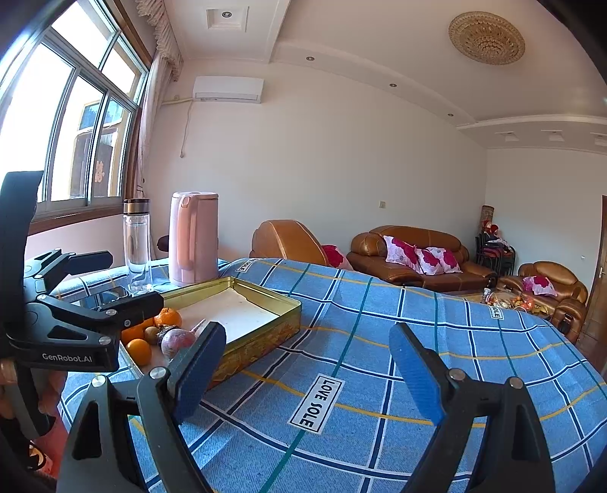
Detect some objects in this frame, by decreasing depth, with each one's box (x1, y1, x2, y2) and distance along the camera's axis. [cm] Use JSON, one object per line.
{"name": "brown leather sofa", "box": [347, 226, 497, 292], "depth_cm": 263.3}
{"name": "pink floral pillow", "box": [427, 247, 462, 273], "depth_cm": 262.8}
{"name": "pink floral pillow", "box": [384, 236, 423, 274], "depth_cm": 243.2}
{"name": "pink floral pillow", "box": [415, 248, 444, 275], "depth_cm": 242.8}
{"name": "pink floral pillow", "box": [322, 245, 354, 270], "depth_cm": 216.2}
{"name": "white air conditioner", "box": [192, 76, 264, 104], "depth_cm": 196.7}
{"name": "brown leather armchair", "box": [250, 220, 330, 266], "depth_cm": 151.3}
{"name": "pink electric kettle", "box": [169, 192, 219, 287], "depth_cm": 49.3}
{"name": "clear glass bottle", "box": [123, 199, 153, 295], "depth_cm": 39.0}
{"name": "gold metal tray", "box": [120, 277, 301, 388], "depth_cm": 27.3}
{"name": "orange fruit", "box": [126, 338, 152, 367], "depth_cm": 22.3}

